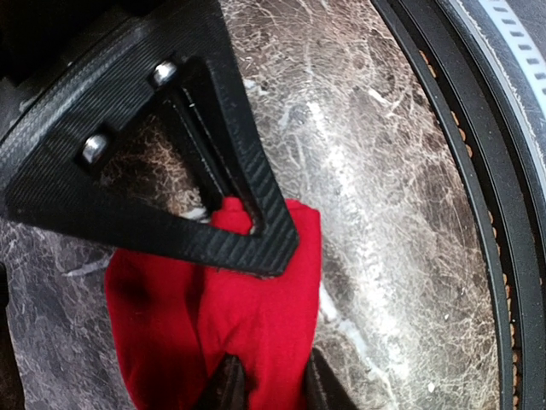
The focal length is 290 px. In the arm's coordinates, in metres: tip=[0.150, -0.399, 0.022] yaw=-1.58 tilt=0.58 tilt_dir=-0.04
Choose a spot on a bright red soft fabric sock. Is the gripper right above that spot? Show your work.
Bright red soft fabric sock: at (181, 315)
Where the gripper would land: (272, 358)
Offset right in the picture ≈ -0.032 m
Offset up in the picture ≈ 0.015 m
Picture right, in the arm's axes = (cos(yaw), sin(yaw)) = (cos(-1.58), sin(-1.58)) = (-0.009, -1.000)
Picture up, in the arm's axes = (-sin(yaw), cos(yaw)) = (1.000, -0.009)
Move = offset right * picture right + offset up * picture up = -0.032 * (-0.009, -1.000) + 0.015 * (1.000, -0.009) = (0.015, 0.032) m
Goal = tip + move = (0.150, -0.399) + (0.015, 0.032) = (0.165, -0.367) m
Length of the move = sqrt(0.015^2 + 0.032^2) = 0.035 m
Lined up (within 0.02 m)? 0.035 >= 0.02, so no
